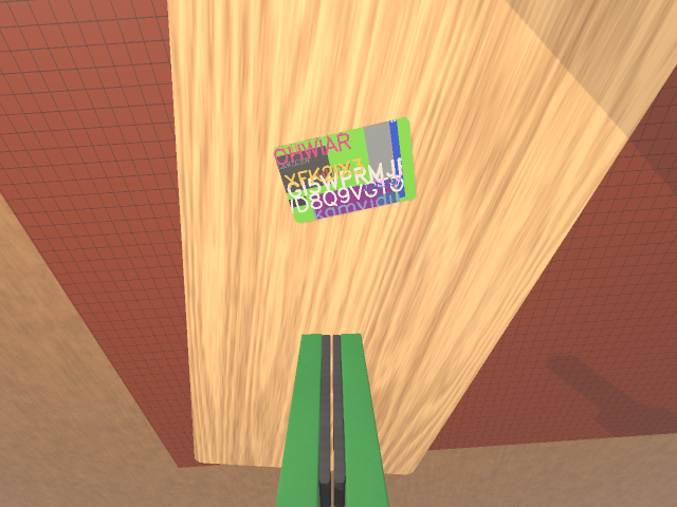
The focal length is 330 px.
Of the surface at column 505, row 161 and the surface at column 180, row 296, which has the smaller depth? surface at column 505, row 161
The card at column 348, row 170 further away than the surface at column 145, row 504? Answer yes or no. no
the camera and the surface at column 459, row 181 less than 10 cm apart? Answer yes or no. no
Tell me the distance from the viewpoint to the surface at column 63, row 42. (in centimetres) 17.2
